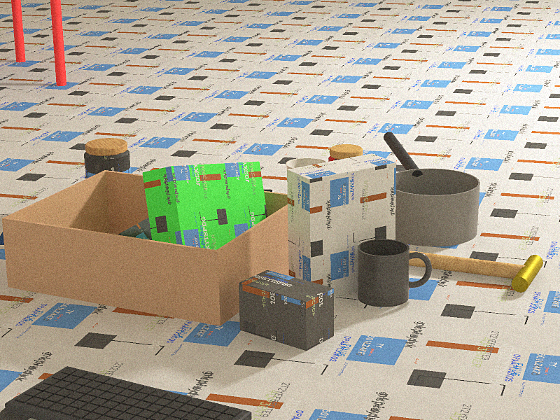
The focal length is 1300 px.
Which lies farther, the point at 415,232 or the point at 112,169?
the point at 112,169

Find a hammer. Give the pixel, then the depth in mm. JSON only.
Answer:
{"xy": [486, 268], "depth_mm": 2144}

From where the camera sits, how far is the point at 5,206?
2.568m

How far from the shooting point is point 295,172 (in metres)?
2.032

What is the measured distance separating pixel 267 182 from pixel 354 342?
32.62 inches

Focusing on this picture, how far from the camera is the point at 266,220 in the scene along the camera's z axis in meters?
2.078

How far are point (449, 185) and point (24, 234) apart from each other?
80.0cm

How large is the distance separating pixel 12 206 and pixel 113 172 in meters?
0.317

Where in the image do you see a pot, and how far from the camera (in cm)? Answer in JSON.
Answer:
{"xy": [433, 211], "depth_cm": 227.7}

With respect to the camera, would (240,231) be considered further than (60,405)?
Yes

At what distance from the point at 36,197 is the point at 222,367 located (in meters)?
0.919

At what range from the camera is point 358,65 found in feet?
12.409

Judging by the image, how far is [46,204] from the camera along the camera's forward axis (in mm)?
2209

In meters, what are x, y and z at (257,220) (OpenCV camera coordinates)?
(-0.038, 0.018, 2.170)

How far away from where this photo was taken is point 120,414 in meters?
1.671

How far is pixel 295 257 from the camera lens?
6.809 ft

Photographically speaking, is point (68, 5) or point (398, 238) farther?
point (68, 5)

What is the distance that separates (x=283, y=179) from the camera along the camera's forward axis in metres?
2.706

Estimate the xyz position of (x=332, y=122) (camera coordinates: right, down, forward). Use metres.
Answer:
(0.128, -0.211, 3.149)
